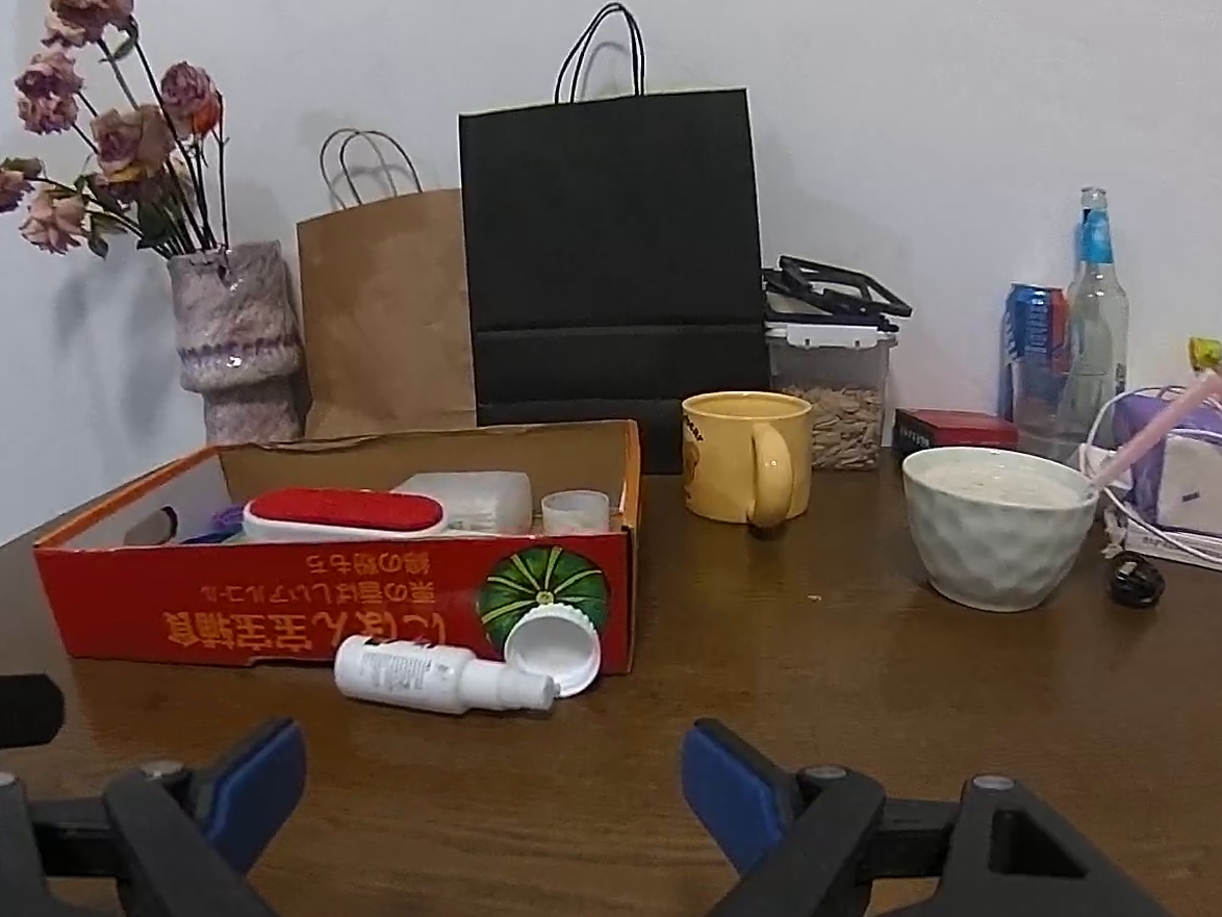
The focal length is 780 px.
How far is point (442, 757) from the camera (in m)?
0.304
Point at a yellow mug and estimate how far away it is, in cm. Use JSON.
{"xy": [744, 442], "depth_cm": 49.3}
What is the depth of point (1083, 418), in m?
0.510
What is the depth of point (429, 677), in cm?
32.0
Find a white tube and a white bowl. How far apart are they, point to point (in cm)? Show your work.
White tube: at (427, 678), depth: about 32.1 cm
White bowl: at (999, 523), depth: about 32.5 cm
Difference in the image plane: about 28.5 cm
Depth difference = 32.5 - 32.1 = 0.4 cm
Straight-line distance = sqrt(difference in the image plane^2 + depth difference^2) = sqrt(28.5^2 + 0.4^2) = 28.5 cm
